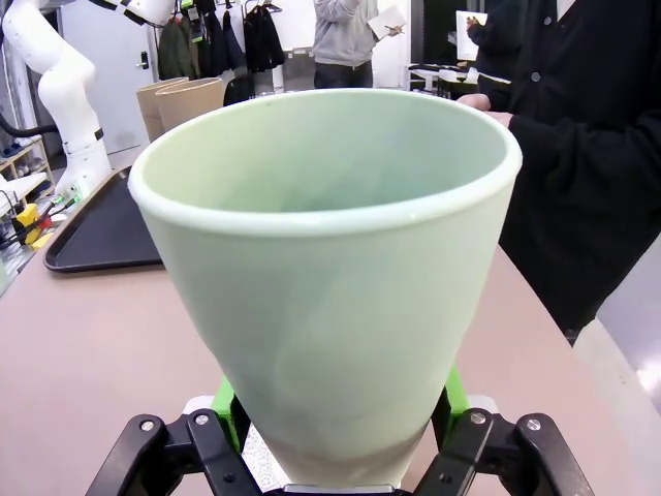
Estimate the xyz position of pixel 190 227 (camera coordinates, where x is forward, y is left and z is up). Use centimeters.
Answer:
(5.4, 2.2, 0.5)

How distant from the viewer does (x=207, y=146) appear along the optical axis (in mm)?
94

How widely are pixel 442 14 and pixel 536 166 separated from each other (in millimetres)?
4372

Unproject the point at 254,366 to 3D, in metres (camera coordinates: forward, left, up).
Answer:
(0.073, 0.016, -0.022)

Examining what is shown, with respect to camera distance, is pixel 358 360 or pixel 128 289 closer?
pixel 358 360

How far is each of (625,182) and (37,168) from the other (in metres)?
3.957

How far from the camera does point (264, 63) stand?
361.0 cm

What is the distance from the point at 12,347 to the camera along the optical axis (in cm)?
27.0

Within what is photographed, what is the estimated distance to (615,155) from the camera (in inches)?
14.10

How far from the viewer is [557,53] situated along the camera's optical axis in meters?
0.419

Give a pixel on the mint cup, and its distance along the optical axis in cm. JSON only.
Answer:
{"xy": [331, 280], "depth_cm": 5.6}

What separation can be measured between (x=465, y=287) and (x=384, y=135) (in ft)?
0.189

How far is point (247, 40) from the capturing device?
11.348 ft

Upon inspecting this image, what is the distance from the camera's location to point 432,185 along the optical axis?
0.102 m

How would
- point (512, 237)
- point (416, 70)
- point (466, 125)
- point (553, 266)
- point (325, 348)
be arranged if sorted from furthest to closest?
point (416, 70) → point (512, 237) → point (553, 266) → point (466, 125) → point (325, 348)

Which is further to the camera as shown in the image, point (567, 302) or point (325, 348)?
point (567, 302)

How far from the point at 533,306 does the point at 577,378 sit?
0.277 feet

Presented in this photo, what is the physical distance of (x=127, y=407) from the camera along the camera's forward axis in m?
0.230
